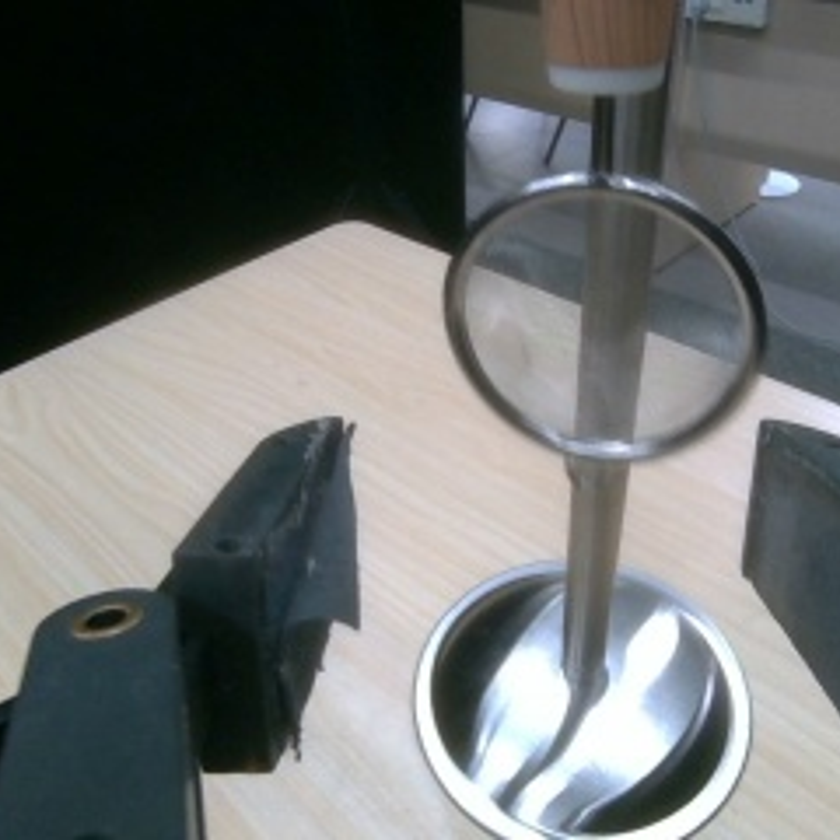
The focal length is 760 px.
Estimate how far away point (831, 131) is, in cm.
146.7
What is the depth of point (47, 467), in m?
0.466
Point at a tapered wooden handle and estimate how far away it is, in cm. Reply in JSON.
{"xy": [610, 36], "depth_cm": 16.5}
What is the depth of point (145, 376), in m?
0.540
